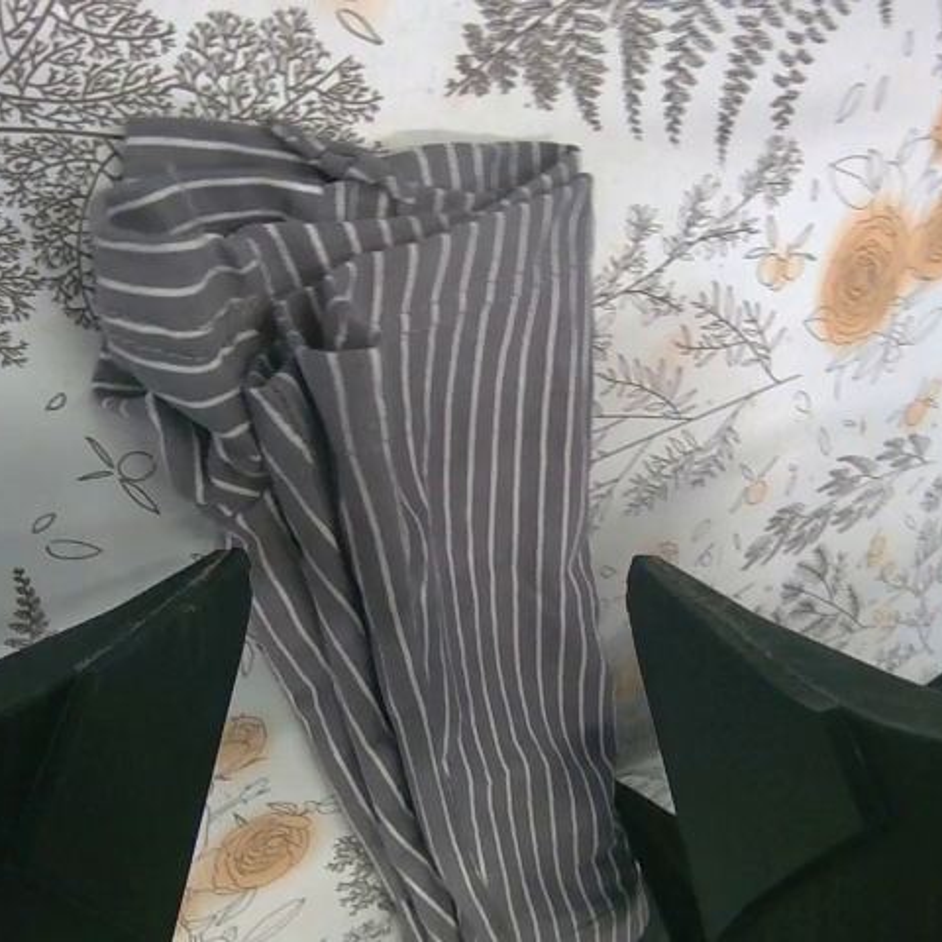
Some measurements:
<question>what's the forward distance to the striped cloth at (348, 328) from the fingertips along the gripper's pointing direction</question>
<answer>0.032 meters</answer>
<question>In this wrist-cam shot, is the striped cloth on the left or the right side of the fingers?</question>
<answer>Left</answer>
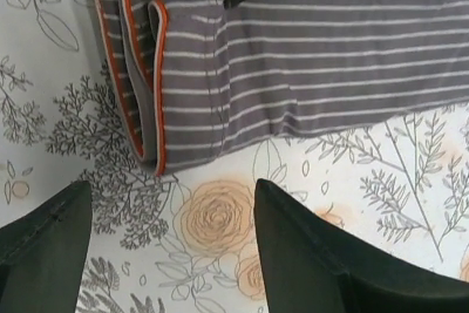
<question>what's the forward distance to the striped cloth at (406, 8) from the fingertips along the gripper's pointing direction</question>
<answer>0.084 meters</answer>
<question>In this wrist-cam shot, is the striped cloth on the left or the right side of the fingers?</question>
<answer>Right</answer>
